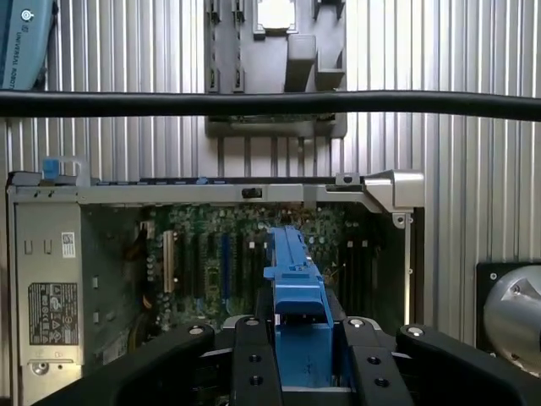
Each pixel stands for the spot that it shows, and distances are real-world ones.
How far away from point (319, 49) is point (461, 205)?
31.2 centimetres

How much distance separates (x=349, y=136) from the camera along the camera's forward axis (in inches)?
19.31

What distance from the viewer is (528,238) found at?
0.49 meters

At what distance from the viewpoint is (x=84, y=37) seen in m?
0.49

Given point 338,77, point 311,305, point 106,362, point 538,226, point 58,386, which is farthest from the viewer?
point 538,226

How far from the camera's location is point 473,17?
1.587ft

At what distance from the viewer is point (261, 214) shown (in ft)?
1.57

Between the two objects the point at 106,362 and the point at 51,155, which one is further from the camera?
the point at 51,155

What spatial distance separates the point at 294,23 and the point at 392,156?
23.8 cm

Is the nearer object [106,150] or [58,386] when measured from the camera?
[58,386]

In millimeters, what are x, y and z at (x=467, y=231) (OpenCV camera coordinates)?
(296, 37, 494)

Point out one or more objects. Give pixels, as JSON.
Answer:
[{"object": "blue rail", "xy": [297, 284]}]

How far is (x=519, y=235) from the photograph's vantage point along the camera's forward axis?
493 mm

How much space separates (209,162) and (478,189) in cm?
40.2

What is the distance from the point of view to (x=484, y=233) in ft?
1.62

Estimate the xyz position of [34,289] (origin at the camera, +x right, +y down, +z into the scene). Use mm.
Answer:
(-240, 84, 334)

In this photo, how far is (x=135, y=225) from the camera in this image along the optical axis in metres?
0.47

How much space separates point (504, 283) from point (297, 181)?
33.6 cm
